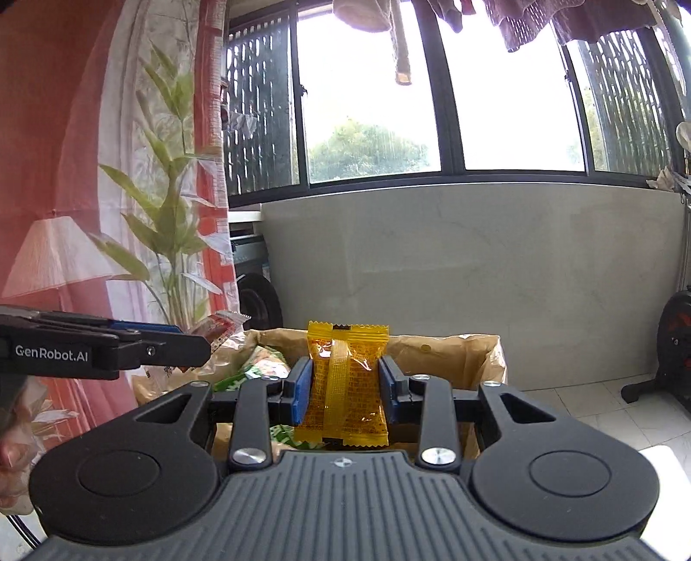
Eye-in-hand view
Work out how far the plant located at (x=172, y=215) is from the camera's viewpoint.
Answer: About 64.1 cm
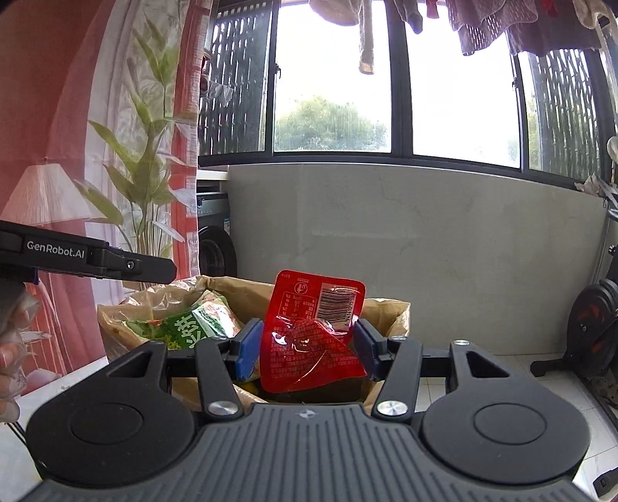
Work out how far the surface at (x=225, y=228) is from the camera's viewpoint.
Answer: About 144.6 cm
